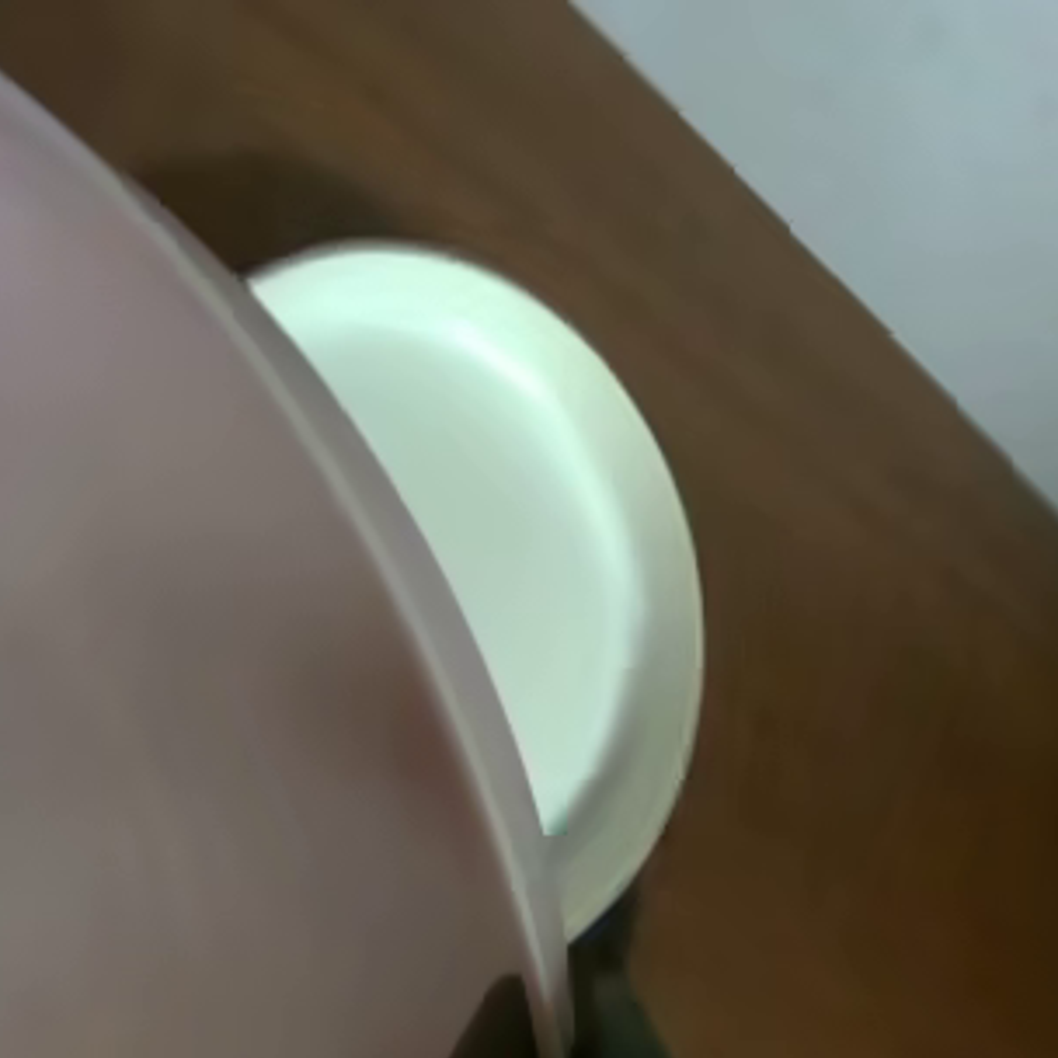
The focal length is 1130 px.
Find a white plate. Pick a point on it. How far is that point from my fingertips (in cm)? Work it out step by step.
Where the fingertips would meet: pixel (554, 1037), depth: about 9.5 cm
White plate: pixel (502, 422), depth: about 33.3 cm
Forward = object depth - fingertip depth = 33.3 - 9.5 = 23.8 cm
Right of the fingertips: about -1.6 cm
Down from the fingertips: about -9.4 cm
Distance = sqrt(forward^2 + right^2 + down^2) = sqrt(23.8^2 + (-1.6)^2 + (-9.4)^2) = 25.6 cm
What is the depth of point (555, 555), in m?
0.350
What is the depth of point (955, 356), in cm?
57.8
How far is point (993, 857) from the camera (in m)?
0.540
